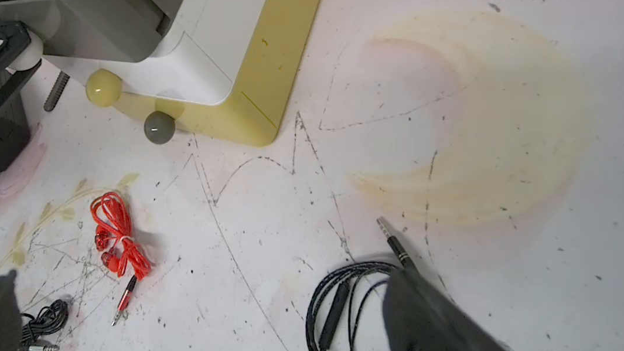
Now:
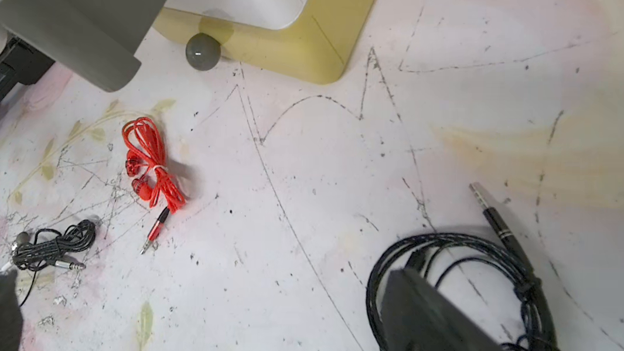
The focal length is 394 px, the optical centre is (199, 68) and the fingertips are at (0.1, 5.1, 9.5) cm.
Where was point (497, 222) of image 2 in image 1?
[397, 248]
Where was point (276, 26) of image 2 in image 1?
[214, 102]
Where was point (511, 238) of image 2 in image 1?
[408, 260]
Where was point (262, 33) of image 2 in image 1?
[205, 108]
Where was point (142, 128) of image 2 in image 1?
[109, 202]
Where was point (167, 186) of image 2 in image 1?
[133, 255]
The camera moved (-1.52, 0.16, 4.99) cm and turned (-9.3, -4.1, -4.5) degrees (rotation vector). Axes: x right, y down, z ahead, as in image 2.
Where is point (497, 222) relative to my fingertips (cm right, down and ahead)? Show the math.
Same point in image 1: (397, 248)
Lens distortion: small
Corrected for the turn = (397, 248) rotated by (9.3, 4.1, 4.5) degrees = (408, 196)
Parallax in x = 408 - 497 = -89 px
Pixels from centre = 408 - 199 = 209 px
Depth = (focal length * move right - pixels from centre * move ahead) / parallax = (394 * (-1.52) - 209 * 4.99) / (-89) = (-598.88 - 1042.91) / (-89) = -1641.79 / (-89) = 18.4 cm
Right of the camera ~ 13.9 cm
Down from the camera ~ 6.7 cm
From the fingertips = (right, down, depth) - fingertips = (13.9, 6.7, 18.4) - (0.1, 5.1, 9.5) = (13.8, 1.6, 8.9) cm
If I closed now, would that point be between the fingertips? no
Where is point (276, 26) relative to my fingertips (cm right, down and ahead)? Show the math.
Same point in image 1: (214, 102)
Lens distortion: small
Corrected for the turn = (214, 102) rotated by (9.3, 4.1, 4.5) degrees = (242, 40)
Parallax in x = 242 - 276 = -34 px
Pixels from centre = 242 - 199 = 43 px
Depth = (focal length * move right - pixels from centre * move ahead) / parallax = (394 * (-1.52) - 43 * 4.99) / (-34) = (-598.88 - 214.57) / (-34) = -813.45 / (-34) = 23.9 cm
Right of the camera ~ 4.7 cm
Down from the camera ~ -2.4 cm
From the fingertips = (right, down, depth) - fingertips = (4.7, -2.4, 23.9) - (0.1, 5.1, 9.5) = (4.6, -7.5, 14.4) cm
If I closed now, would that point be between the fingertips? no
